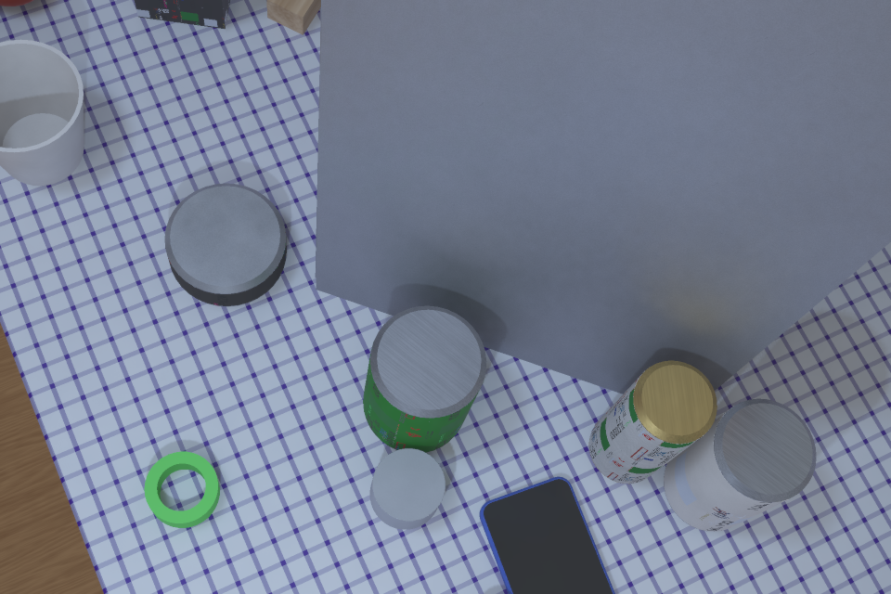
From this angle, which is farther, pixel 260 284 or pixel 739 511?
pixel 260 284

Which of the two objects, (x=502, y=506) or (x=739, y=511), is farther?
(x=502, y=506)

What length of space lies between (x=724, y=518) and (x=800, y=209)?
0.986ft

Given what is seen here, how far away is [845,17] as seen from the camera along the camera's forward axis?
44.0 cm

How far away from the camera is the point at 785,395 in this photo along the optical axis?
2.941 feet

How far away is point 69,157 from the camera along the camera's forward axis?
2.833ft

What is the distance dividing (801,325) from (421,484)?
32.4 cm

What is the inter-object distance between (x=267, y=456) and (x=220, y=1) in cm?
34.6

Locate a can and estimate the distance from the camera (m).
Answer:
(225, 244), 0.852 m

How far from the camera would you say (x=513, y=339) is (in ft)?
2.789

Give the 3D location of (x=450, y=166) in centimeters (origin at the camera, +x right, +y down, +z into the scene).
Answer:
(0.3, -6.9, 64.3)

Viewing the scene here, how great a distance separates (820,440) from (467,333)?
29.9 cm

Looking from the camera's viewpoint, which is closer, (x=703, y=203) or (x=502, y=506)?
(x=703, y=203)

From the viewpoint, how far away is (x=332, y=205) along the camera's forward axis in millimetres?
738

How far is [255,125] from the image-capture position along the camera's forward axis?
92.5 cm

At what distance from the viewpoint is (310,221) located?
903 mm

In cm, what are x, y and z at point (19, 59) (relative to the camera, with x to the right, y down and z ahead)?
(-30.0, -16.7, 85.2)

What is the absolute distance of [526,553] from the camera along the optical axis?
0.828m
